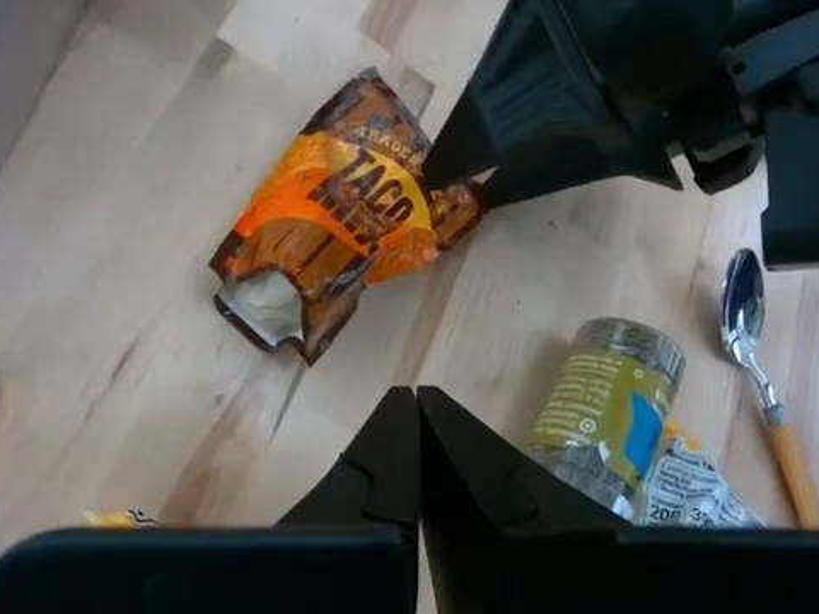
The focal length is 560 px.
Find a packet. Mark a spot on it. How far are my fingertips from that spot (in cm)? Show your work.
Where the fingertips would meet: pixel (416, 408), depth ≈ 11.0 cm
Packet: pixel (333, 231), depth ≈ 18.6 cm
Forward = object depth - fingertip depth = 18.6 - 11.0 = 7.6 cm
Right of the fingertips ≈ -2.1 cm
Down from the fingertips ≈ -4.6 cm
Straight-line distance = √(forward² + right² + down²) = √(7.6² + (-2.1)² + (-4.6)²) = 9.1 cm
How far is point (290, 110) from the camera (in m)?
0.217
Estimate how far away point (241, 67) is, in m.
0.211
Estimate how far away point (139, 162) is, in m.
0.189
